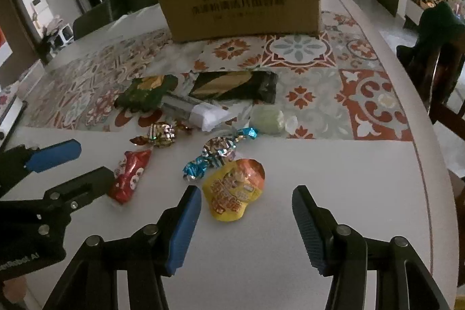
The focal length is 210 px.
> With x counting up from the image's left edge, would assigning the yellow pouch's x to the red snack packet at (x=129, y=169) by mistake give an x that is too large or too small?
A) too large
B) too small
A) too large
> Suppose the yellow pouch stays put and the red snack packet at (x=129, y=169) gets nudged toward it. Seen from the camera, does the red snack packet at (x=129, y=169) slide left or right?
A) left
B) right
B) right
